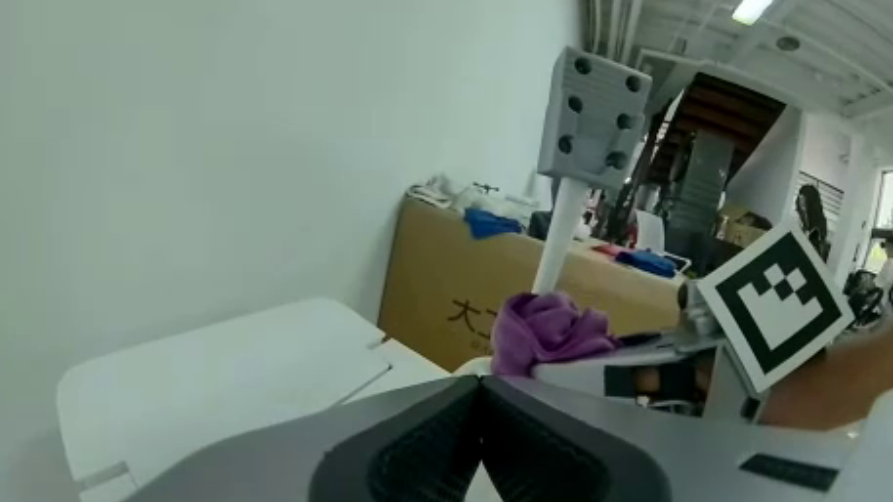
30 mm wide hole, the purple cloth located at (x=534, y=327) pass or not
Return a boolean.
False
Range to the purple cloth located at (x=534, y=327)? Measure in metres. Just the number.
0.20
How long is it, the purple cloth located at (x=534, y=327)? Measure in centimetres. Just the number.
8
